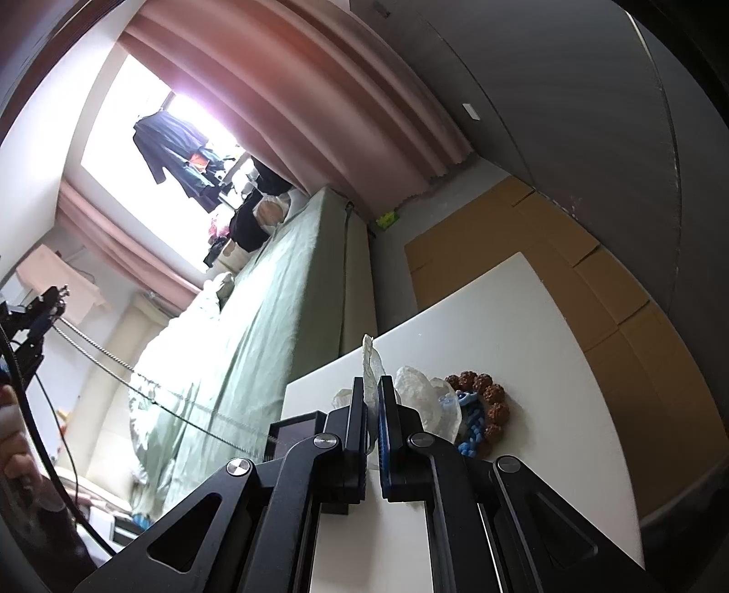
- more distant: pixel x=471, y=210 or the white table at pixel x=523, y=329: pixel x=471, y=210
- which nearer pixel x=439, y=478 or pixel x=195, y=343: pixel x=439, y=478
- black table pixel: Not in the image.
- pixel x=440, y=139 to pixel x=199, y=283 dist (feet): 6.7
